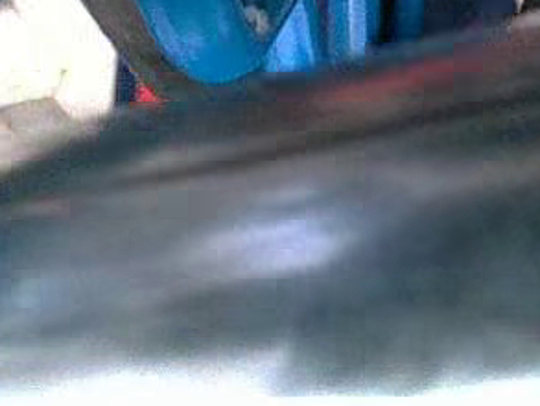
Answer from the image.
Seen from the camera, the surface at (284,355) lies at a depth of 4.8 centimetres.
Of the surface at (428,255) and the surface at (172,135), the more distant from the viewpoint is the surface at (172,135).
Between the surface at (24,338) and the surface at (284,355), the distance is 1.8 centimetres.
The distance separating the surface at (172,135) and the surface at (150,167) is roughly 0.9 centimetres.
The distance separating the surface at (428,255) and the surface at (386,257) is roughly 0.3 centimetres.
